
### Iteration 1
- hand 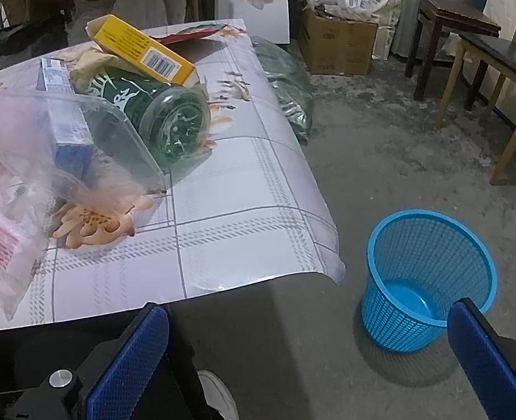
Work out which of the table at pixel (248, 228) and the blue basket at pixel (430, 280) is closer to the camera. table

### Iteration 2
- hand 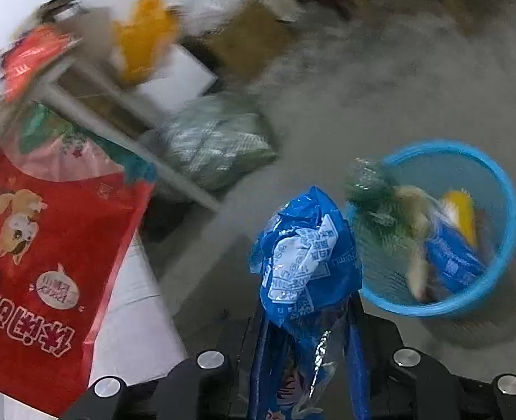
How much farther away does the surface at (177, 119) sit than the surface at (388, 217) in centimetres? 75.7
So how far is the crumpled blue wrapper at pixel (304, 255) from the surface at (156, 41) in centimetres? 177.7
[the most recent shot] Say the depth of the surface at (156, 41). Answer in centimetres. 154.8
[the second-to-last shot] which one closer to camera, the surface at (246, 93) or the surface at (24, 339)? surface at (24, 339)
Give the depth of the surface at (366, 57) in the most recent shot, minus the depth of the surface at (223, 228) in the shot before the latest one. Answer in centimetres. 74.5
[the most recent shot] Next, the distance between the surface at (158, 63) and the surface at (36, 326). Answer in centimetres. 162.3
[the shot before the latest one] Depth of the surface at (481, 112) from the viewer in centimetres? 132.9
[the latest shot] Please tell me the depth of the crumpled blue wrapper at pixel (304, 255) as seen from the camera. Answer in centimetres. 8.9
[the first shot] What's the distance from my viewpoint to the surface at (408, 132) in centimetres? 117.2
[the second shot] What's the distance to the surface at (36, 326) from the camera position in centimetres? 18.2
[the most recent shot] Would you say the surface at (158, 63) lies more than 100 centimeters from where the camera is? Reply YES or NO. YES.
